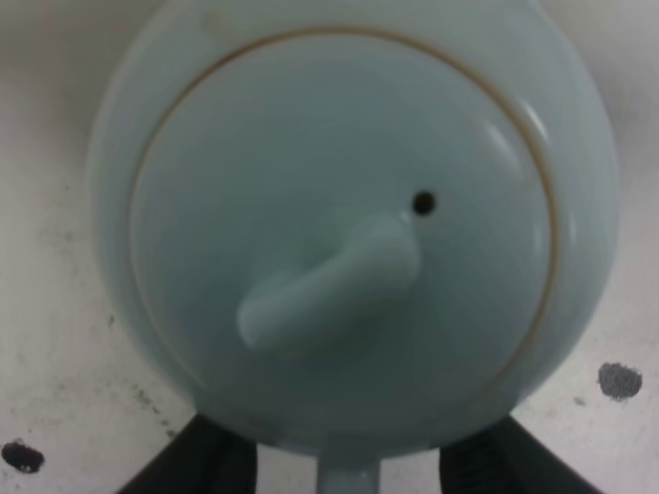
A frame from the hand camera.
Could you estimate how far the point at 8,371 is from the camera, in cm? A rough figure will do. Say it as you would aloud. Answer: sixteen centimetres
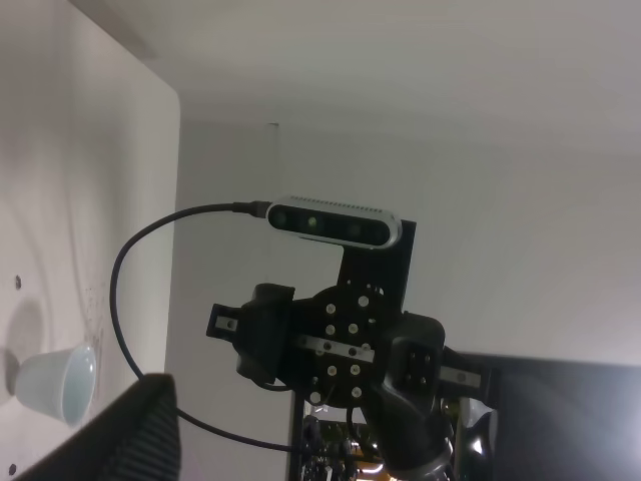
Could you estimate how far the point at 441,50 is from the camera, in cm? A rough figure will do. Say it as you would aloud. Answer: sixty-eight centimetres
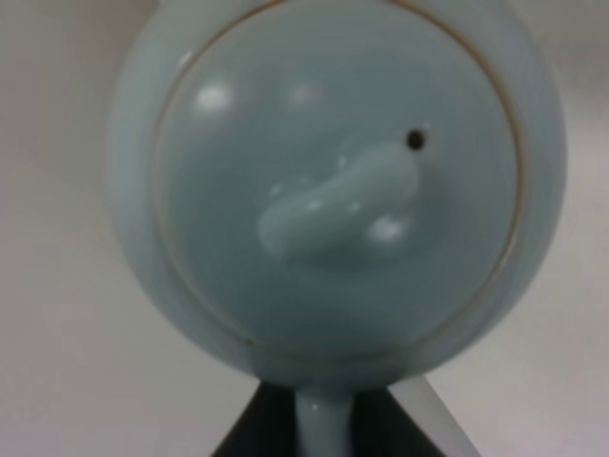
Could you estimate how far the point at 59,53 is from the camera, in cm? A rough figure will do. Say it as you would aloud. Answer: twenty-five centimetres
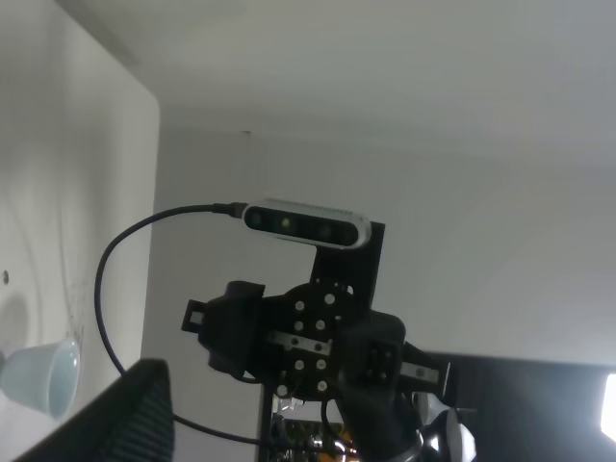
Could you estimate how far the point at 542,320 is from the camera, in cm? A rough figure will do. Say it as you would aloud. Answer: one hundred thirty-five centimetres
